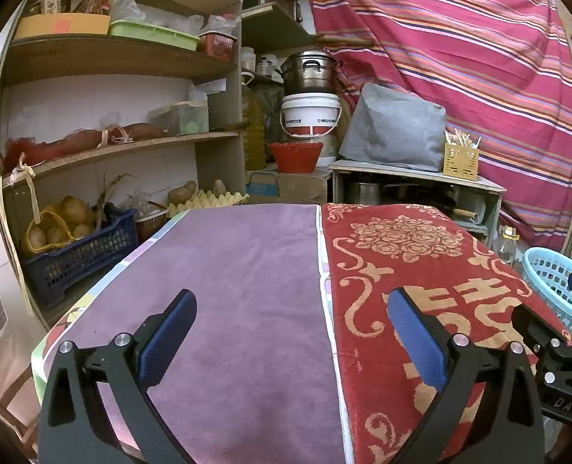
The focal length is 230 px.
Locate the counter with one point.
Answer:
[59,332]

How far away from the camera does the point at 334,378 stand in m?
0.17

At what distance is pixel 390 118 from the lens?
2.714 ft

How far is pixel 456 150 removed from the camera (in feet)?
2.29

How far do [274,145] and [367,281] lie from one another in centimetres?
79.1

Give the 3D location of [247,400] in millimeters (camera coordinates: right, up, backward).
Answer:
(-32, -138, -153)

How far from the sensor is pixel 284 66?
0.97 meters

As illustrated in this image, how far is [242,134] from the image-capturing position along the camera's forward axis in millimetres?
883

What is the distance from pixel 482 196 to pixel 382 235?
0.72m

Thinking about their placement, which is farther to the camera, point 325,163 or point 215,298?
point 325,163

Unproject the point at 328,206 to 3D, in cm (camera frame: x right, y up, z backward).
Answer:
(10.4, 6.4, -56.9)

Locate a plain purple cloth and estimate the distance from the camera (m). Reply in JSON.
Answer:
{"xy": [230, 307], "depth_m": 0.265}

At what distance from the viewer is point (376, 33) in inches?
33.99

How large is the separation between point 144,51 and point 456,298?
2.938ft

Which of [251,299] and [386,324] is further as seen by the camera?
[251,299]

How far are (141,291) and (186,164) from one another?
0.82 metres

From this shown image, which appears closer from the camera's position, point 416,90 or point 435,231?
point 435,231

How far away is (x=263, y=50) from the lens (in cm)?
113.2

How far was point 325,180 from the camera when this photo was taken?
2.661 ft
